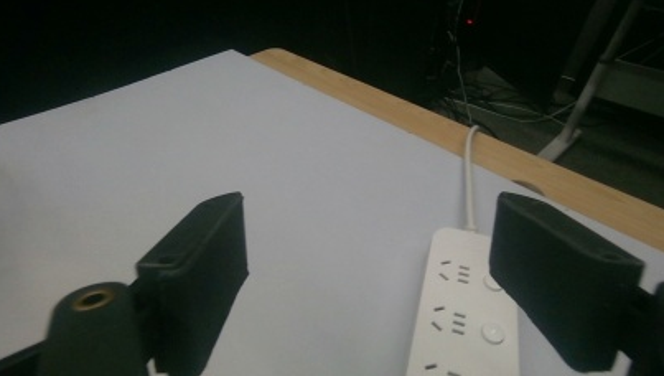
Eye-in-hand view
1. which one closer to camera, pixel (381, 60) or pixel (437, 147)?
pixel (437, 147)
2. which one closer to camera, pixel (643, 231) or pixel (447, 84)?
pixel (643, 231)
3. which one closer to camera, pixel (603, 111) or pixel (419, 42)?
pixel (419, 42)
